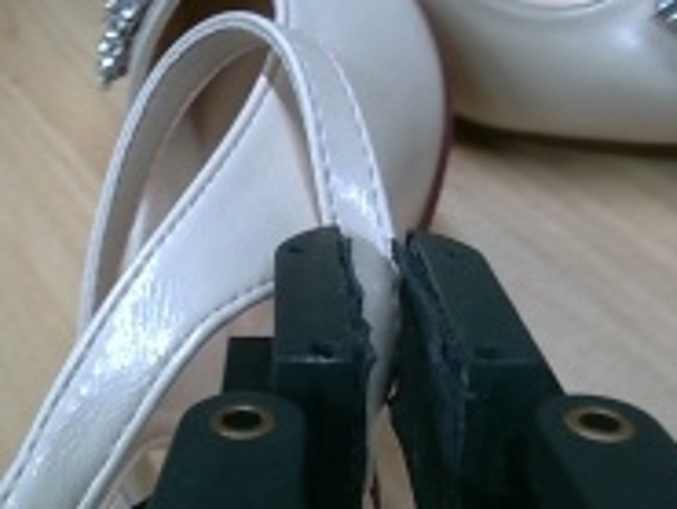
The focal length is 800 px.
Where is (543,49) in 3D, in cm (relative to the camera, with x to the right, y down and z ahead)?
(4.5, -4.5, 17.6)

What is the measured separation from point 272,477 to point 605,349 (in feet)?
0.394

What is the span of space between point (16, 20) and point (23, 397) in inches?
6.26

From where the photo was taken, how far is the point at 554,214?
18.9 cm

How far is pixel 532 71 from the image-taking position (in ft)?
0.591

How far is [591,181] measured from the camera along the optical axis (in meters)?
0.192

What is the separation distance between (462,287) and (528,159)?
4.55 inches

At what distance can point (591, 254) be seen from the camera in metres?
0.181

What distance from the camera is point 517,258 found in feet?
0.605

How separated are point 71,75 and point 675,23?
0.184m

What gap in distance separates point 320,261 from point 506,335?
25mm

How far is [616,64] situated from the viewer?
173mm

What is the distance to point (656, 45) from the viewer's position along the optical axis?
0.556 feet

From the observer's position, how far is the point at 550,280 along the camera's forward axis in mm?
179

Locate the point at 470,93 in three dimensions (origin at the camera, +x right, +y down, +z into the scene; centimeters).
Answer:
(3.2, -3.9, 19.4)

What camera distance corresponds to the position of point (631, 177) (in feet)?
0.624

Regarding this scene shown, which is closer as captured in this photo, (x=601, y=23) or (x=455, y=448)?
(x=455, y=448)

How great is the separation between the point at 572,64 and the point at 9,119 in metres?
0.177

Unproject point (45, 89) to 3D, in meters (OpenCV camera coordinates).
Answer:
(-0.097, -0.055, 0.258)
